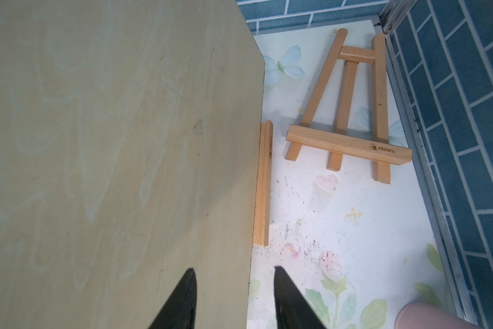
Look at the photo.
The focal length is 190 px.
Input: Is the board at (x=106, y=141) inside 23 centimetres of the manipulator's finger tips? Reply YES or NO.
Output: YES
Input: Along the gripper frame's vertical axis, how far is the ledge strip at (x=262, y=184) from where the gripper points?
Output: Down by 6.8 centimetres
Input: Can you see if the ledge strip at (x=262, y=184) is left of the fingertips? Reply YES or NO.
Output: NO
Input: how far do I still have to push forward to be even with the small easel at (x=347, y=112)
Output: 30.9 centimetres
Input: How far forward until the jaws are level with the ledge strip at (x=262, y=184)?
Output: 20.0 centimetres
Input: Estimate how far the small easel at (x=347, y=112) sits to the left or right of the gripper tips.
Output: Right by 22.4 centimetres
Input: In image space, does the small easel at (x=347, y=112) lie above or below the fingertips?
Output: Above
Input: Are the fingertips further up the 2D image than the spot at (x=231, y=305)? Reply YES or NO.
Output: YES
